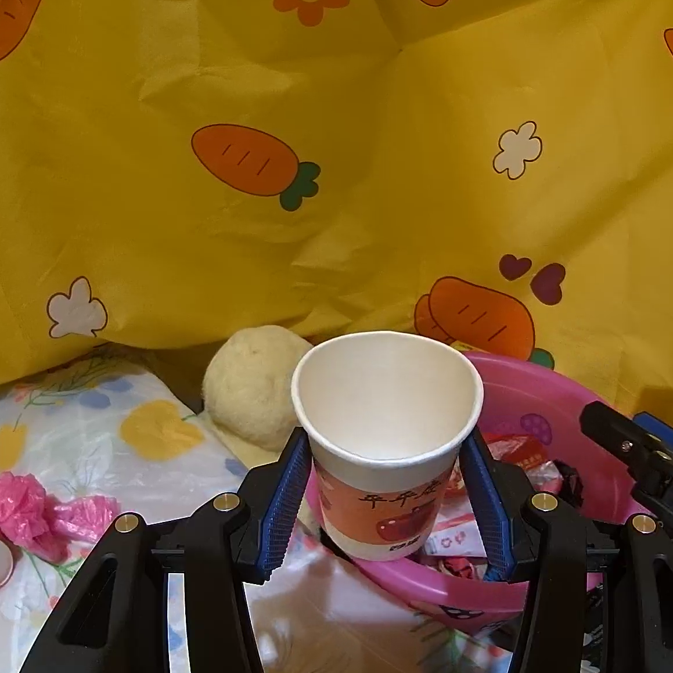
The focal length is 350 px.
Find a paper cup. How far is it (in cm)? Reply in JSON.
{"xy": [388, 437], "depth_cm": 14.5}
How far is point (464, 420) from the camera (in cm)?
11.5
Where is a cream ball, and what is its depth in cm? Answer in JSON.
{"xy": [250, 385], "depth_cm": 32.0}
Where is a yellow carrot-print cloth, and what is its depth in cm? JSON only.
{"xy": [391, 180], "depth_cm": 42.3}
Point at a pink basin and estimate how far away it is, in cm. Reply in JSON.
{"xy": [564, 397], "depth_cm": 27.8}
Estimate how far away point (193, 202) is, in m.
0.329
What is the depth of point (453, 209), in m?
0.385
